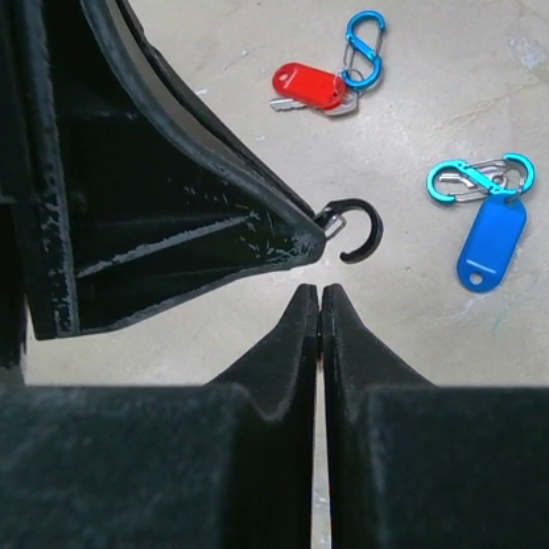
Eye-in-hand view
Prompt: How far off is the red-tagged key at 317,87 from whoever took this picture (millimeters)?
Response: 296 mm from the camera.

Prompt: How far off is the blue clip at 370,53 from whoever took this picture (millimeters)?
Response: 292 mm from the camera.

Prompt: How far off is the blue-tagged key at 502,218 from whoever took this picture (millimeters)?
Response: 246 mm from the camera.

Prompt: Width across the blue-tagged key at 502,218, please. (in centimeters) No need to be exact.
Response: Probably around 2 cm.

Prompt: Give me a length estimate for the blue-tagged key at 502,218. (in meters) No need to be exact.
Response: 0.05 m end to end.

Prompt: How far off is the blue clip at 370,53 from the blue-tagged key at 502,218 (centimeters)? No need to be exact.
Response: My estimate is 12 cm.

